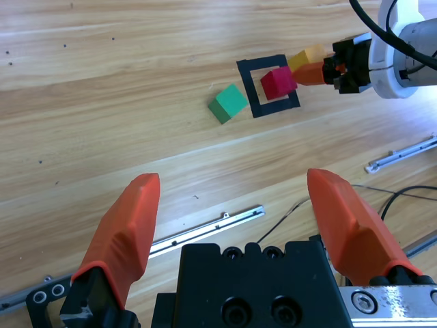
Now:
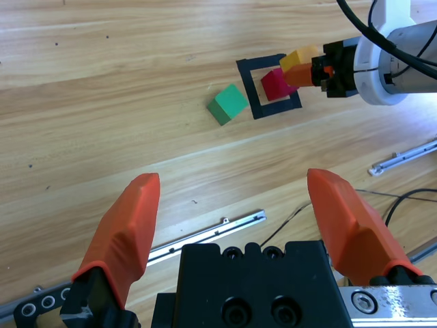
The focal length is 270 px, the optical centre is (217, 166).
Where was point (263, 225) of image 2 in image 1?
[262, 219]
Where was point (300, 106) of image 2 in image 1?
[298, 105]
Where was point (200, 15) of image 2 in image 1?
[202, 17]
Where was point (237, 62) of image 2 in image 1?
[238, 63]
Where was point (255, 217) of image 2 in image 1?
[254, 212]
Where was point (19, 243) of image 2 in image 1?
[30, 235]
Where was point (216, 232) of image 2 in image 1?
[217, 226]
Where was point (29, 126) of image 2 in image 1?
[39, 124]
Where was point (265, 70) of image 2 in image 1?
[264, 71]
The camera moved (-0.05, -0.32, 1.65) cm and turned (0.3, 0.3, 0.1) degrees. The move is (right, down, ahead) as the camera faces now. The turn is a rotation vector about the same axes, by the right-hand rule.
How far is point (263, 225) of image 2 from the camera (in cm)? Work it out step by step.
Same point in image 1: (262, 219)
Lens distortion: small
Corrected for the turn = (262, 219) rotated by (-0.3, -0.3, -0.1) degrees = (261, 220)
Disparity in y = 220 - 225 = -5 px, too small to triangulate
Estimated depth ≈ 42.9 cm
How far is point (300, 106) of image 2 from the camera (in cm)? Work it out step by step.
Same point in image 1: (298, 105)
Lens distortion: small
Corrected for the turn = (298, 105) rotated by (-0.3, -0.3, -0.1) degrees = (296, 106)
Disparity in x = 296 - 300 = -4 px, too small to triangulate
Estimated depth ≈ 47.9 cm
